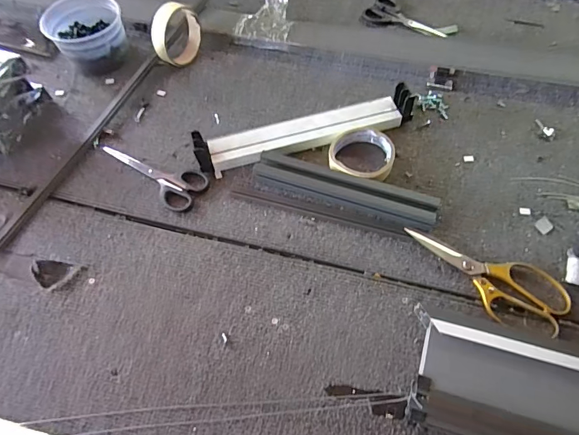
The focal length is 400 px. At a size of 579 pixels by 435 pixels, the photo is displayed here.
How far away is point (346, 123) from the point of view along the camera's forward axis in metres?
0.58

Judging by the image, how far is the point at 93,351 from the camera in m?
0.45

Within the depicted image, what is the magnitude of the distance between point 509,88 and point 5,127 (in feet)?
2.52

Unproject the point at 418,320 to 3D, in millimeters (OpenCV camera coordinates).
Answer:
(147, 118, 434)

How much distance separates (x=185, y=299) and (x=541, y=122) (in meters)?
0.56

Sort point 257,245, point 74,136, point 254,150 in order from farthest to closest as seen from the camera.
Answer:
point 74,136
point 254,150
point 257,245

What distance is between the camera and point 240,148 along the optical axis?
0.57 m

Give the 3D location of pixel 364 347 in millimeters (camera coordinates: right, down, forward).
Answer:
(84, 145, 425)

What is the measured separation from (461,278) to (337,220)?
16.8cm

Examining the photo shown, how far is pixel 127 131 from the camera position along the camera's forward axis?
627mm

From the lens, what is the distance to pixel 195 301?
47.0 cm

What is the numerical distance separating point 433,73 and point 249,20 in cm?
32.8

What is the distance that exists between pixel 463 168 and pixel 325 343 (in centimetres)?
31.4

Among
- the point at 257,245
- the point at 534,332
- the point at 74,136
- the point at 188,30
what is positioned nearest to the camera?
the point at 534,332

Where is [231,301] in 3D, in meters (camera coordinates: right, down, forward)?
(-0.067, 0.101, 0.465)

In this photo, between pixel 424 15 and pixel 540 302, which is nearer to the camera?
pixel 540 302

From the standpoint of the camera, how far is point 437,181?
539 mm

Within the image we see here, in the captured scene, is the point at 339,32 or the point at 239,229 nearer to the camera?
the point at 239,229

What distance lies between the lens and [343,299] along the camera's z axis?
0.46m

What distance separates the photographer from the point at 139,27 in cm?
76.5

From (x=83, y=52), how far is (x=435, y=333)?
67.1 cm

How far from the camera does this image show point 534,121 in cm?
59.0
